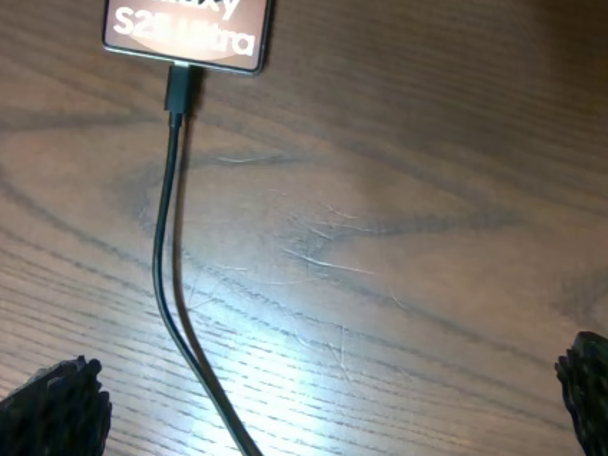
How far ahead of the fingertips, along the gripper's axis, is the phone?
(1) 12 cm
(2) 7 cm
(3) 18 cm

(3)

How far is the phone laterally from where the fingertips are?
(1) left by 7 cm
(2) right by 7 cm

(1)

Does the robot need to move its hand up or down, as its camera sees things, to point at the phone?
(1) down
(2) up

(2)

